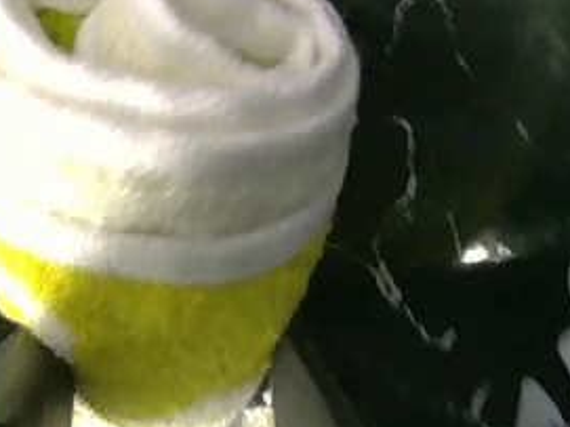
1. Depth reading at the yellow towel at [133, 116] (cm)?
9.0 cm.
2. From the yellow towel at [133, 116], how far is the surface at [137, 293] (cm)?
2.4 cm.
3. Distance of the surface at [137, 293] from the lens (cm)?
10.1 cm.
